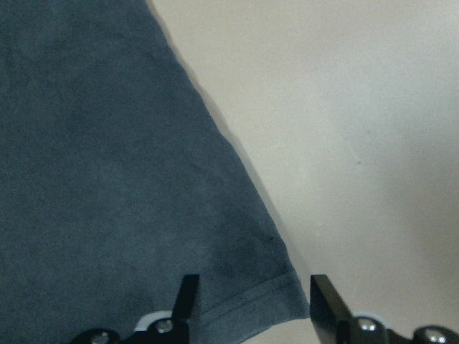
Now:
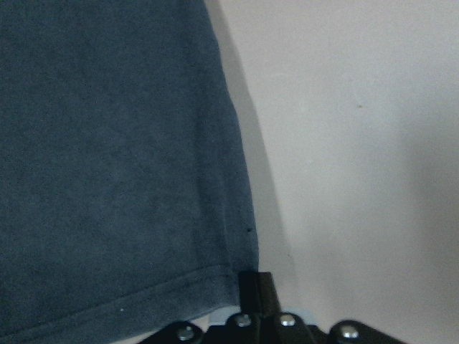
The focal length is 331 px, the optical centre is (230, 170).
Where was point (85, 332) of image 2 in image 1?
out of view
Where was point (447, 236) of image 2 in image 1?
out of view
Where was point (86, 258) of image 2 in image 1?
out of view
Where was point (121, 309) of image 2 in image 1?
out of view
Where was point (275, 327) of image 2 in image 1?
on the gripper
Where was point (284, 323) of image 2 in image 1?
on the gripper
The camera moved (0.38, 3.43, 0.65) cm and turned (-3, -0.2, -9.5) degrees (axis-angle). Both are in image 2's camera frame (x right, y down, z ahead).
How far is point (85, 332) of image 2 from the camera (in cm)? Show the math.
Same point in image 1: out of view, so can't triangulate
Depth: about 15.8 cm
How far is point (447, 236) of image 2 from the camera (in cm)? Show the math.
Same point in image 1: out of view, so can't triangulate
Depth: about 17.9 cm
